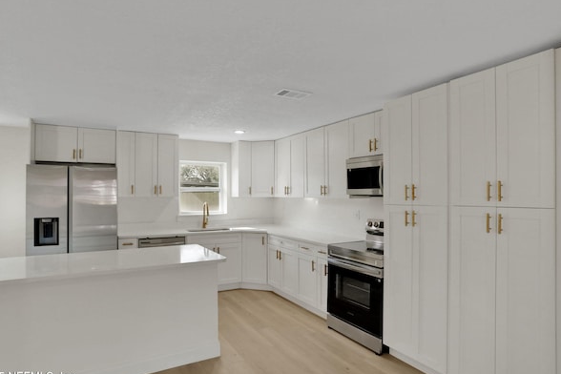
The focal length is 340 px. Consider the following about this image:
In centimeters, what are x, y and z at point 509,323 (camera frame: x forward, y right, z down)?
(221, 146, 88)

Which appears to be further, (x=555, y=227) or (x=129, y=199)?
(x=129, y=199)

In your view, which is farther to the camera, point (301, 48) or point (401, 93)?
point (401, 93)

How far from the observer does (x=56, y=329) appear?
243 centimetres

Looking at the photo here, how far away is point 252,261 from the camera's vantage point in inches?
198

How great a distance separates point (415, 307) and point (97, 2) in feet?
9.66

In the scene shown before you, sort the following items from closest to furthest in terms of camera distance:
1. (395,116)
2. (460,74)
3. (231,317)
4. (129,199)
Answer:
(460,74) → (395,116) → (231,317) → (129,199)

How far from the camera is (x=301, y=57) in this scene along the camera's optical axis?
7.39ft

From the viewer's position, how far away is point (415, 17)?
5.81ft

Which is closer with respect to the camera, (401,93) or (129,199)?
(401,93)

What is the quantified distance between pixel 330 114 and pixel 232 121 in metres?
1.16

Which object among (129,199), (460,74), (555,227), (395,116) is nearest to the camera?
(555,227)

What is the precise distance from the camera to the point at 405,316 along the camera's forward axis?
2.88 m

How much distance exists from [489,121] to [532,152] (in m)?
0.34

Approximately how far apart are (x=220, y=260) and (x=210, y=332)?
0.65 meters

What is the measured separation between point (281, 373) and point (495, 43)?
2.76m

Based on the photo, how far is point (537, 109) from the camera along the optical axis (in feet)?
6.89

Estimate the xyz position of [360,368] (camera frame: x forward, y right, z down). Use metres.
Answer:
(2.84, 0.66, 1.51)

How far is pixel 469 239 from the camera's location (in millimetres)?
2444

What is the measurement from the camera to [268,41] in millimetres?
2028

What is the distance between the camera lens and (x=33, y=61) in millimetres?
2305

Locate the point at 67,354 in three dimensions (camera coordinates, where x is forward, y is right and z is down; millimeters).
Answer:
(2457, -1549, 1216)

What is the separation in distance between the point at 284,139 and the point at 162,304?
10.2 feet
